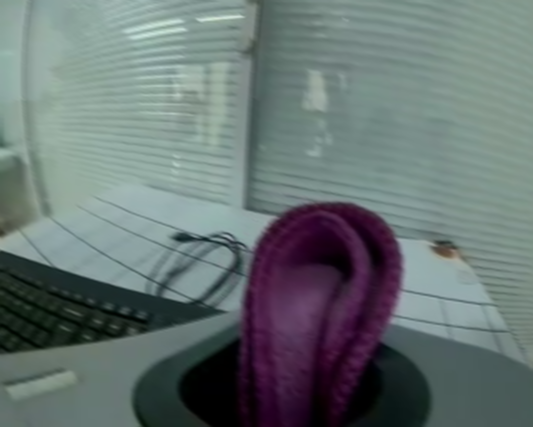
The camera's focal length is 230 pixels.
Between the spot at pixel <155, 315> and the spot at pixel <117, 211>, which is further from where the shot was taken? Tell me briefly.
The more distant is the spot at pixel <117, 211>.
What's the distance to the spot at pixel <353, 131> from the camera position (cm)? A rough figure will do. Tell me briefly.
The depth is 39 centimeters.
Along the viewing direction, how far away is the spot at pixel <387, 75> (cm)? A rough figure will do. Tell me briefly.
Looks like 33 centimeters.
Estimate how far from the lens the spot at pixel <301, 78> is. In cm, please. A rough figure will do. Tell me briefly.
About 38 centimeters from the camera.
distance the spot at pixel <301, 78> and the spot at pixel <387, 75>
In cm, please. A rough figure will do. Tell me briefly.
About 16 centimeters apart.
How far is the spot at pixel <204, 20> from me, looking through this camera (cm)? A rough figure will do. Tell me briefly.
I'd say 39 centimeters.
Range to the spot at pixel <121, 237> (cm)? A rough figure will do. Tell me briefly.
Somewhere near 36 centimeters.
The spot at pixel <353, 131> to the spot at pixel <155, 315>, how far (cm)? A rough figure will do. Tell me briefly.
41 centimeters
